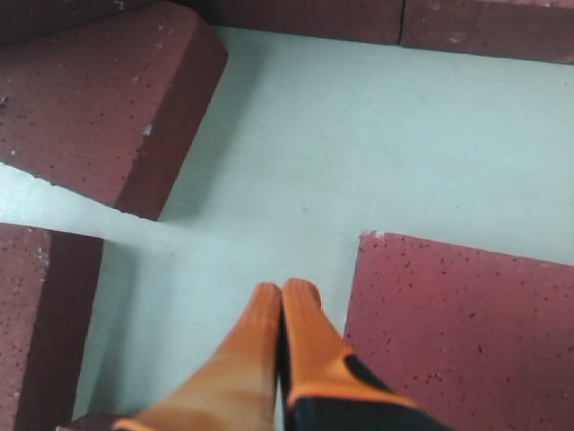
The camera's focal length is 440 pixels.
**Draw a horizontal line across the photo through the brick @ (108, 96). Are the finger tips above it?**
No.

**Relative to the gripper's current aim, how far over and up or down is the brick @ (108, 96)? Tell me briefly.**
9.6 cm left and 3.8 cm up should do it.

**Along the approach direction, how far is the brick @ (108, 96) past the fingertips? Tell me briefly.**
About 15.0 cm, forward only.

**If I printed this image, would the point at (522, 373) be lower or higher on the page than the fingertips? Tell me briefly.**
In the image, the point at (522, 373) appears lower than the fingertips.

